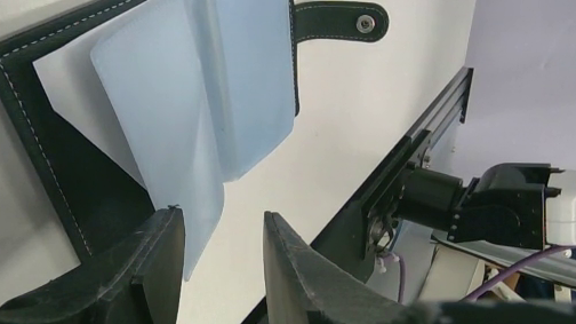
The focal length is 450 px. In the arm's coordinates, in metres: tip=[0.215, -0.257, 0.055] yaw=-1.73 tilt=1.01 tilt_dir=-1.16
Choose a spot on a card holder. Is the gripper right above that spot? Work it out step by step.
Card holder: pixel (182, 20)
Spot straight below the gripper: (151, 188)
Gap right in the picture ~ 0.027 m
Gap up in the picture ~ 0.058 m
Picture right, in the arm's axes = (cos(yaw), sin(yaw)) = (cos(-1.73), sin(-1.73)) = (-0.159, -0.987)
Picture up, in the arm's axes = (-sin(yaw), cos(yaw)) = (0.987, -0.159)
Move = gap right * picture right + gap up * picture up = 0.027 * (-0.159, -0.987) + 0.058 * (0.987, -0.159) = (0.053, -0.036) m
Goal = tip + move = (0.215, -0.257) + (0.053, -0.036) = (0.268, -0.293) m
Length of the move = sqrt(0.053**2 + (-0.036)**2) = 0.064 m
Lined up (within 0.02 m)? 0.064 >= 0.02, so no
